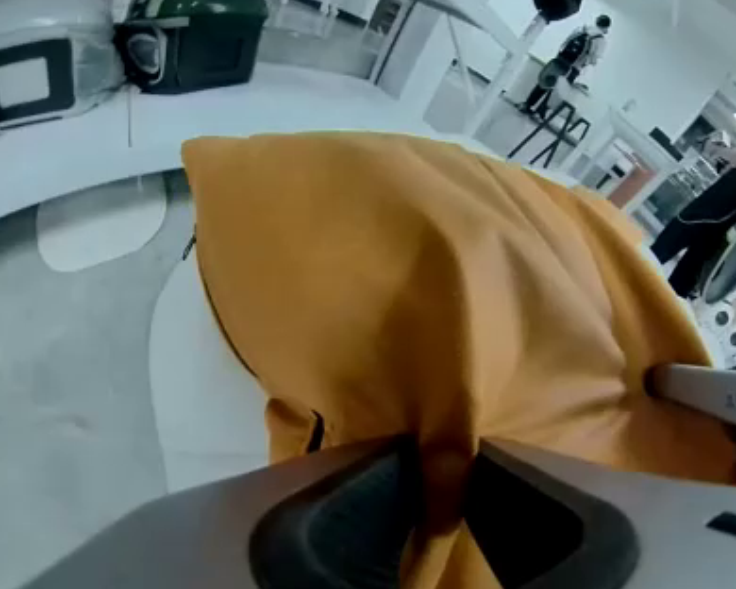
**Question:** please estimate depth for point (378, 110)
(A) 56.3 cm (B) 151.6 cm (C) 92.4 cm
**Answer:** (C)

**Question:** Distance of point (501, 121) from the lens?
(A) 197.1 cm (B) 120.5 cm (C) 322.3 cm
**Answer:** (A)

**Question:** For this photo, is point (510, 36) or point (302, 78) closer to the camera?
(A) point (302, 78) (B) point (510, 36)
**Answer:** (B)

**Question:** distance from point (510, 36) to point (223, 112)?
(A) 28.9 cm (B) 48.1 cm (C) 80.0 cm
**Answer:** (C)

**Question:** Is the gap between the camera and point (223, 112) smaller than 40 cm?
(A) No (B) Yes
**Answer:** (A)

**Question:** Would you say point (672, 116) or point (285, 116) is farther from the camera?
(A) point (672, 116) (B) point (285, 116)
**Answer:** (A)

**Question:** Any idea how far point (378, 110) is from point (285, 116)?
(A) 177.2 cm (B) 67.5 cm (C) 41.6 cm (D) 109.3 cm
**Answer:** (C)

